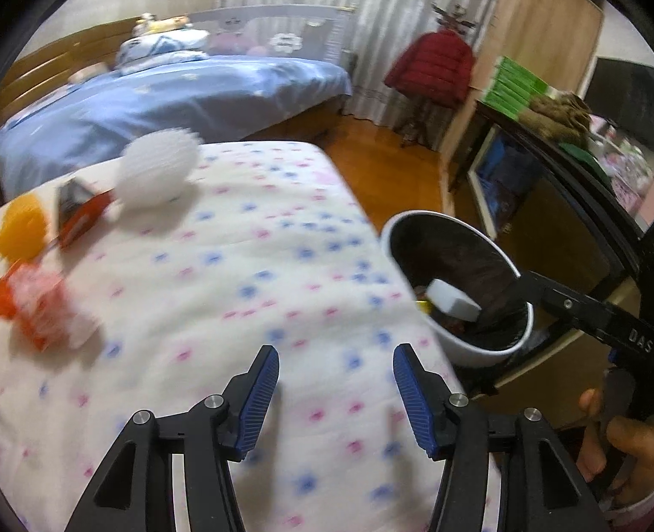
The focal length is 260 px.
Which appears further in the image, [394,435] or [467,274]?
[467,274]

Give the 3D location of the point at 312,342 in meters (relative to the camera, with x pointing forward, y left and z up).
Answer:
(0.150, 0.009, -0.044)

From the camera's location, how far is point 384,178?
1421 millimetres

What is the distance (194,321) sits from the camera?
14.0 centimetres

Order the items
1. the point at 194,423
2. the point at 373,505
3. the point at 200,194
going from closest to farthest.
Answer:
the point at 194,423 < the point at 373,505 < the point at 200,194

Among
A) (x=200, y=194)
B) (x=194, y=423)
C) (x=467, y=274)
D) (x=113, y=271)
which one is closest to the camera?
(x=194, y=423)

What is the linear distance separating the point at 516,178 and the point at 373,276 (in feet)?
2.214

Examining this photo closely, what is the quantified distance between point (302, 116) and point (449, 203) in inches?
32.91

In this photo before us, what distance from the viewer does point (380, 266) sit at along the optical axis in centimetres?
20.4

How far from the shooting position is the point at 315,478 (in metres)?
0.098

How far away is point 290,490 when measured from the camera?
3.59 inches

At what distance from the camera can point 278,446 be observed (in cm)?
10.6

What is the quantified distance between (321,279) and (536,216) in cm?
47.9

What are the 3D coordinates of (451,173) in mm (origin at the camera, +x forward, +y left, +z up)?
(1303, -682, 523)

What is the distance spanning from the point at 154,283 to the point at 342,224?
156mm

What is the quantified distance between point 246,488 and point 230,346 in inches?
3.06

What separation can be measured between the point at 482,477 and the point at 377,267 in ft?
0.553

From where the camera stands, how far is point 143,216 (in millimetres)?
189

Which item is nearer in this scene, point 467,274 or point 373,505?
point 373,505

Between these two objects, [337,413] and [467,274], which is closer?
[337,413]

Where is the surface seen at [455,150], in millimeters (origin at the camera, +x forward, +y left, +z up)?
(1380, -772, 720)

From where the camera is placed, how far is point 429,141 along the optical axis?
2105 millimetres

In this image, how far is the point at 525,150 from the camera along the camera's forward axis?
20.71 inches
